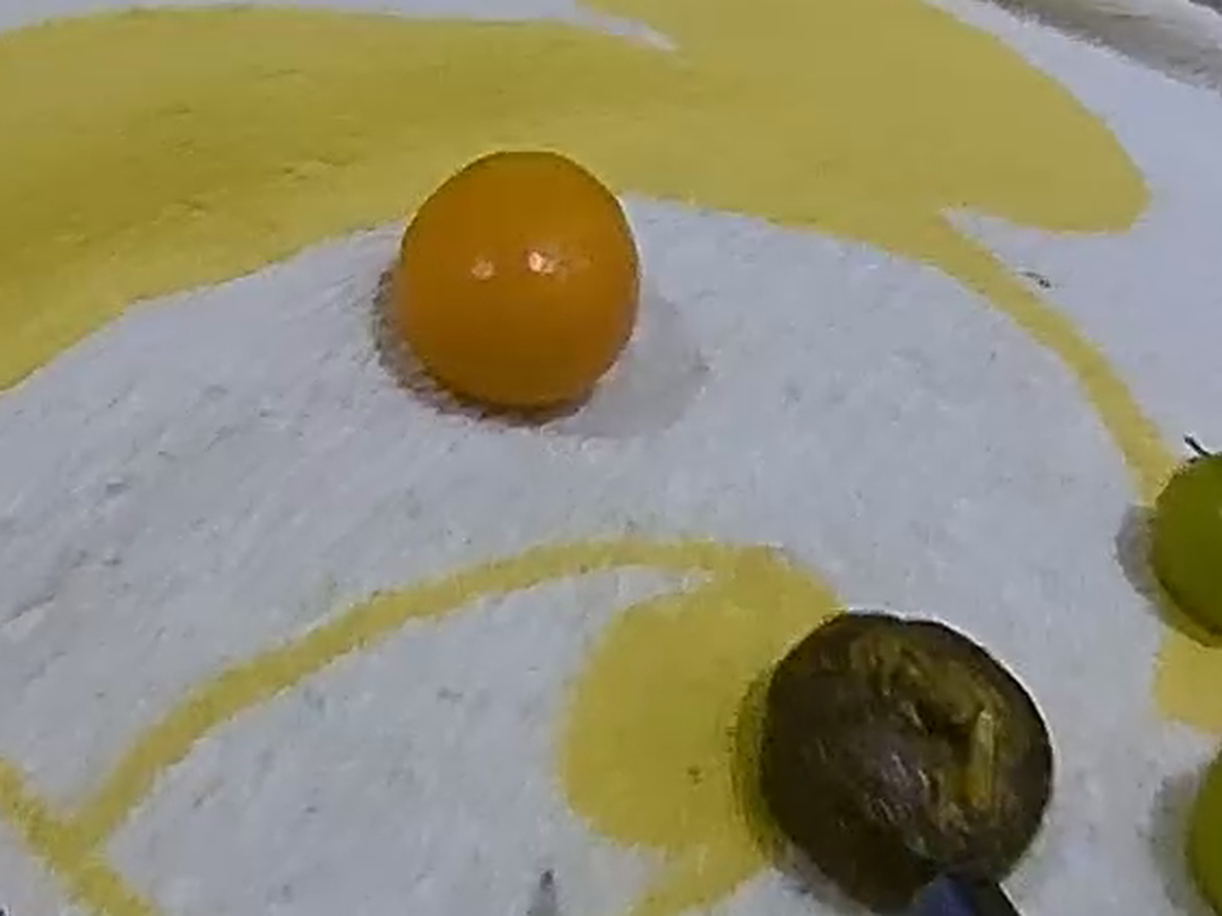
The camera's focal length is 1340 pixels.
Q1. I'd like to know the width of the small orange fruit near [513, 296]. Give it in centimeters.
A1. The small orange fruit near [513, 296] is approximately 3.7 cm in width.

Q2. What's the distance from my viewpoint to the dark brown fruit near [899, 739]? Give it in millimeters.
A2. The range from the camera to the dark brown fruit near [899, 739] is 152 mm.

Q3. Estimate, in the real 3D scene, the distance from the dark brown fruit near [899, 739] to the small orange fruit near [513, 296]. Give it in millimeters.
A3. A string stretched from the dark brown fruit near [899, 739] to the small orange fruit near [513, 296] would measure 83 mm.

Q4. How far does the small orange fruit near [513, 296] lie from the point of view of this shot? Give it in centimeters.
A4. Looking through the camera, the small orange fruit near [513, 296] is about 19.1 cm away.

